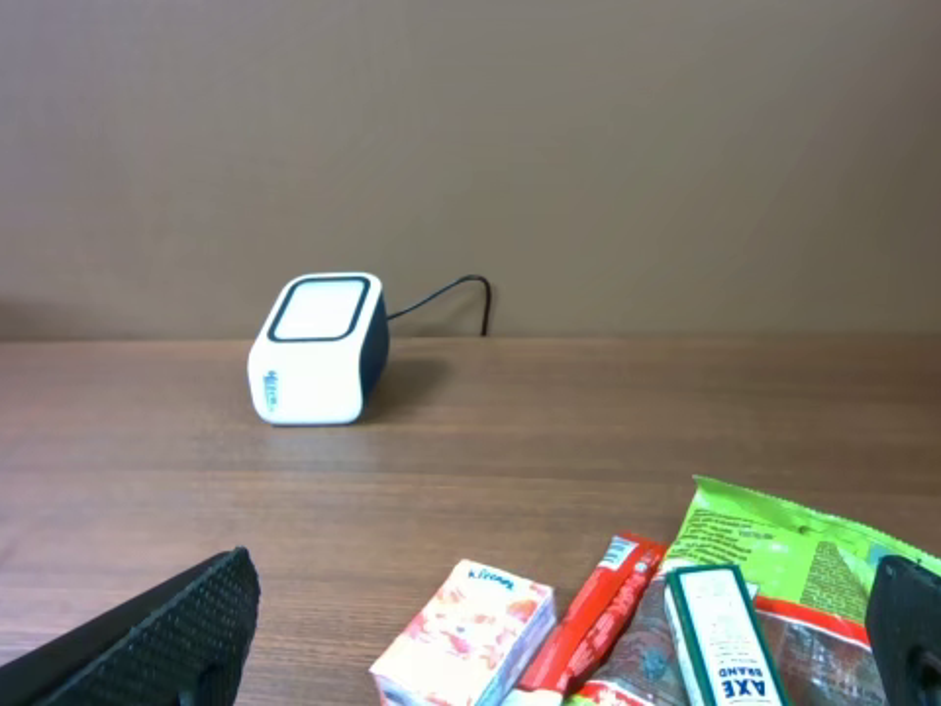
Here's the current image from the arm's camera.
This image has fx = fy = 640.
The gripper, to aim squarely at the long red stick packet at (579,644), must move in the image down.
With respect to the gripper tips, the lateral displacement of the long red stick packet at (579,644) is 0.007m right.
